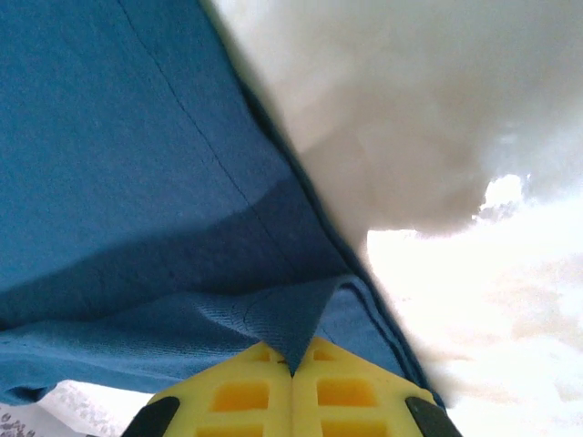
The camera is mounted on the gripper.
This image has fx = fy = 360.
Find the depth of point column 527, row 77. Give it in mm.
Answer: 62 millimetres
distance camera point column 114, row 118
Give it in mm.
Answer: 110 millimetres
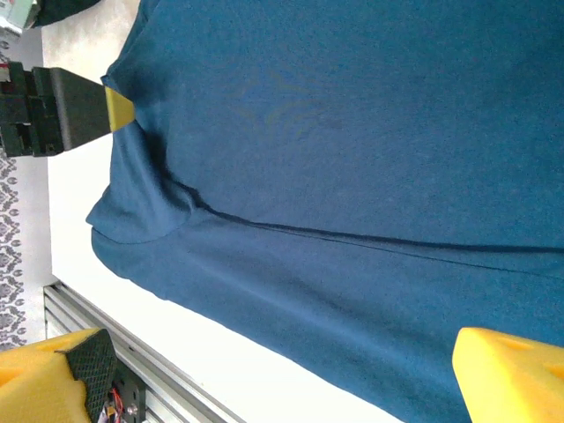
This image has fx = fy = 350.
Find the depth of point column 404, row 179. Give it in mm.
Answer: 189 millimetres
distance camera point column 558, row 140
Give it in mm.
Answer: 146 millimetres
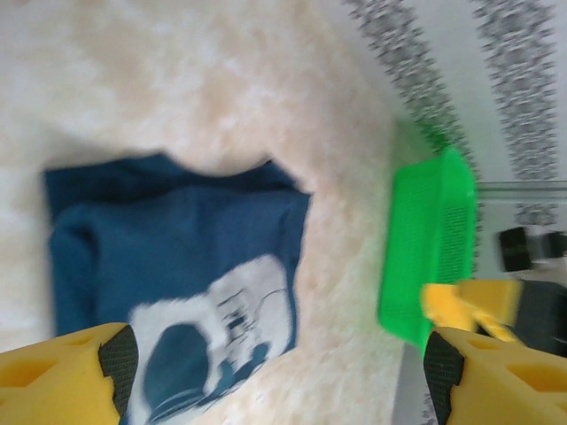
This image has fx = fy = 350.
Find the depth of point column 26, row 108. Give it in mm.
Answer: 218 millimetres
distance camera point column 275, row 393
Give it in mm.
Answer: 416 millimetres
